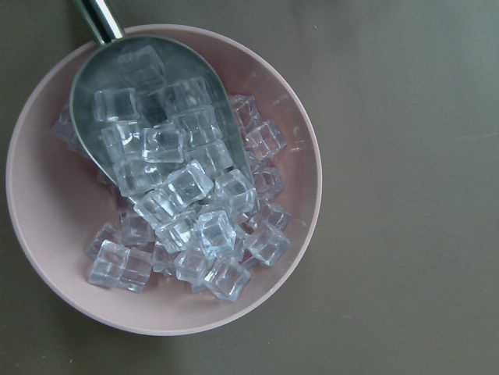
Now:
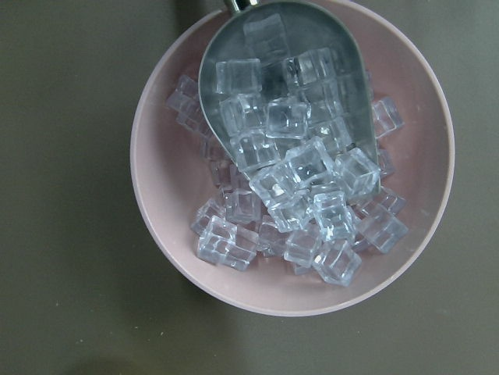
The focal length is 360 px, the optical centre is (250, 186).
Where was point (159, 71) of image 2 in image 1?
[33, 102]
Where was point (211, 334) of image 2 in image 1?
[122, 358]
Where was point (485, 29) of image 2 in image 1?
[368, 53]
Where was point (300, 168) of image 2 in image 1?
[180, 190]
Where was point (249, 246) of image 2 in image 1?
[145, 268]
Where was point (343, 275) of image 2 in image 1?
[232, 290]
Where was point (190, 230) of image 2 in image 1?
[84, 255]
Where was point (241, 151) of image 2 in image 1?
[123, 176]
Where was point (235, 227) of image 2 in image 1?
[128, 250]
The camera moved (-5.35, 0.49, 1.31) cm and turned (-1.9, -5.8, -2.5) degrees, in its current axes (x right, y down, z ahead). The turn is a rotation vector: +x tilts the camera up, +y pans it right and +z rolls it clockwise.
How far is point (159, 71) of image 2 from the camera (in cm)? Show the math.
In image 1: (33, 102)
Lens distortion: small
Corrected for the turn = (33, 102) rotated by (1.9, 5.8, 2.5) degrees = (82, 86)
Disparity in x = 82 - 159 = -77 px
Pixels from centre = 82 - 250 = -168 px
Depth = (focal length * move right - pixels from centre * move ahead) / disparity = (360 * (-5.35) - (-168) * 1.31) / (-77) = (-1926 - (-220.08)) / (-77) = -1705.92 / (-77) = 22.2 cm
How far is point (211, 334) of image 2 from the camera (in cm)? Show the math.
In image 1: (122, 358)
Lens distortion: small
Corrected for the turn = (122, 358) rotated by (1.9, 5.8, 2.5) degrees = (157, 334)
Disparity in x = 157 - 211 = -54 px
Pixels from centre = 157 - 250 = -93 px
Depth = (focal length * move right - pixels from centre * move ahead) / disparity = (360 * (-5.35) - (-93) * 1.31) / (-54) = (-1926 - (-121.83)) / (-54) = -1804.17 / (-54) = 33.4 cm
